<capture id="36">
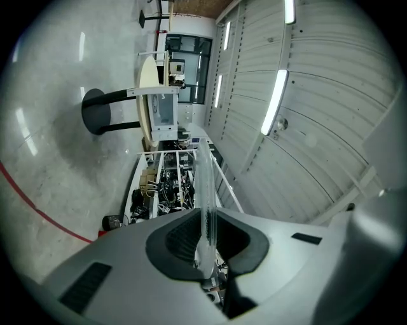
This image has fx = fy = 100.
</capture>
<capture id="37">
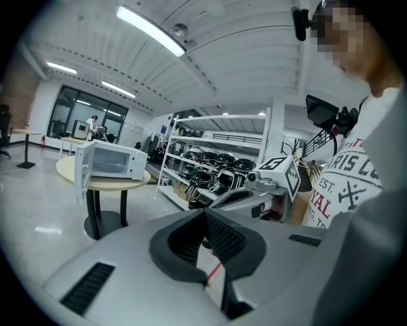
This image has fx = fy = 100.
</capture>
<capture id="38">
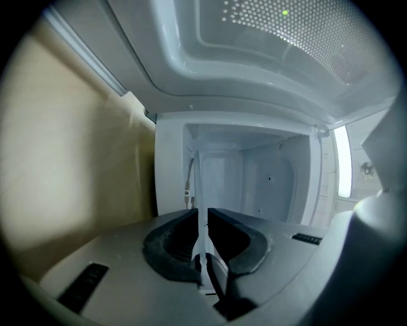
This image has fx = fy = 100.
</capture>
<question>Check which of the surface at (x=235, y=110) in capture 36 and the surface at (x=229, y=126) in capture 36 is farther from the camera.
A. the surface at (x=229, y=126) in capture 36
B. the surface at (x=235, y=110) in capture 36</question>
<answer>A. the surface at (x=229, y=126) in capture 36</answer>
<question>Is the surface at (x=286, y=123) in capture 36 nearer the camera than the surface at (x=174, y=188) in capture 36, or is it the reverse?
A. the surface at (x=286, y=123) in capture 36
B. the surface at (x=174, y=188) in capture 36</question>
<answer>A. the surface at (x=286, y=123) in capture 36</answer>
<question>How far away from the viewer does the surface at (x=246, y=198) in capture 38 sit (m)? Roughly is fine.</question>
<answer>0.4 m</answer>
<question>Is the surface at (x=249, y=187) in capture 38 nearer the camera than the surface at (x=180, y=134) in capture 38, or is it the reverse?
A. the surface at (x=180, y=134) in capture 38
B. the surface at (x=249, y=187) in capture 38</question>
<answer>A. the surface at (x=180, y=134) in capture 38</answer>
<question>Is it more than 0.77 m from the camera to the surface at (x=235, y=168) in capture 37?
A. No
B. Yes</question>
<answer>B. Yes</answer>
